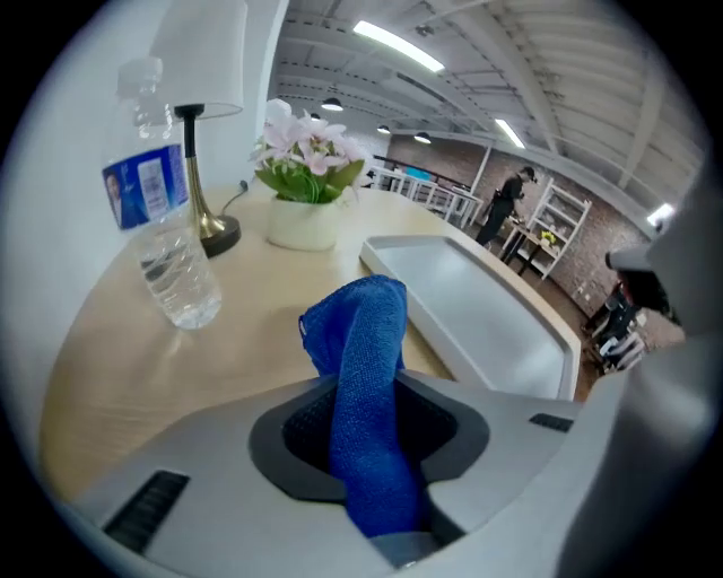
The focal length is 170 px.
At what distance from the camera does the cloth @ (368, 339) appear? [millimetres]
79 mm.

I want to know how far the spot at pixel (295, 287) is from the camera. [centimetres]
20.7 cm.

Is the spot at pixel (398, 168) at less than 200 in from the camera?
Yep.

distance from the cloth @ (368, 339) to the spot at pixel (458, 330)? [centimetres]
16.4 cm.

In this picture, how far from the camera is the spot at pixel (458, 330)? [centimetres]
19.2 cm.

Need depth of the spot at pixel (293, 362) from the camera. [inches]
5.5 in.

